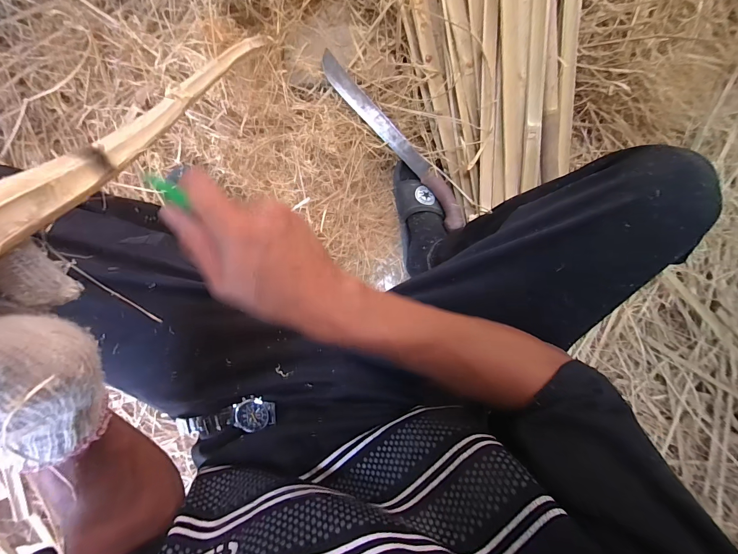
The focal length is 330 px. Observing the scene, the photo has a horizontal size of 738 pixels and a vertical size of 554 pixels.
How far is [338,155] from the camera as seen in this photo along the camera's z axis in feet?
2.13

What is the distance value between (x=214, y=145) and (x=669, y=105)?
82.8cm

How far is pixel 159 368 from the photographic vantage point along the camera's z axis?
12.81 inches

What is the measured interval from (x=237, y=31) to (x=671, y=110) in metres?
0.79

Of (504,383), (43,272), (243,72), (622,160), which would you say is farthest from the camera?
(243,72)

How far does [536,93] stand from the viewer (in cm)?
58.3

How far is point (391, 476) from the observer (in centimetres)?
29.6

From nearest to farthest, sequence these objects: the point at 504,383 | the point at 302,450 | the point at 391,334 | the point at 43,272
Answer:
the point at 43,272, the point at 391,334, the point at 504,383, the point at 302,450

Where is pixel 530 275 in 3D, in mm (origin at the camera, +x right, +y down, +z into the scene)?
(156, -1, 316)

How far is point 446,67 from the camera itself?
23.80 inches

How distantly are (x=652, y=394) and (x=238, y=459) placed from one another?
0.96 metres

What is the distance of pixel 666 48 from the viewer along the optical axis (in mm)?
596

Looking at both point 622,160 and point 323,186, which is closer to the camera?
point 622,160

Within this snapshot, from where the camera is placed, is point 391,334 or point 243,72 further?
point 243,72

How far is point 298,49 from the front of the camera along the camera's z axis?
60.9cm

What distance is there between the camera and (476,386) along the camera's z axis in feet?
0.89

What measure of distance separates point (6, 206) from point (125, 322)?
0.20 meters

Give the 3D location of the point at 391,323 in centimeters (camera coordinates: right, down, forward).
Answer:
(1.7, 3.4, 24.3)

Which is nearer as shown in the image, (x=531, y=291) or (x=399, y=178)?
(x=531, y=291)

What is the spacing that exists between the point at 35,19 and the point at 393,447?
3.052 ft

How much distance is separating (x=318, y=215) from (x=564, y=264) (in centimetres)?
48.1

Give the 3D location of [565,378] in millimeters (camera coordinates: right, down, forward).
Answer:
(158, 81, 263)

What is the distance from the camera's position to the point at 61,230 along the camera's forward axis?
26.2cm
